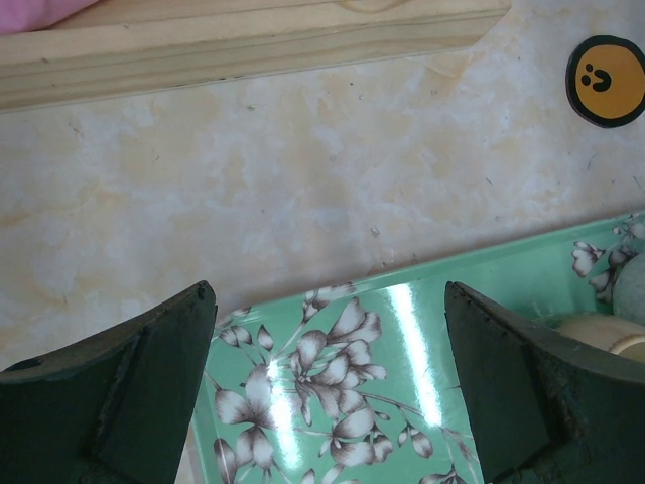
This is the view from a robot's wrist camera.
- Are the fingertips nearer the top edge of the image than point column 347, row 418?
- yes
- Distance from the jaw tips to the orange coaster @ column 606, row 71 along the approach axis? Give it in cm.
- 25.9 cm
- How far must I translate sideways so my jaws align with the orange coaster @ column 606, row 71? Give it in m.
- 0.243 m to the right
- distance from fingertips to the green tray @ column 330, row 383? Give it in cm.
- 14.8 cm
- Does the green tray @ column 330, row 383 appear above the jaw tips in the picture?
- no
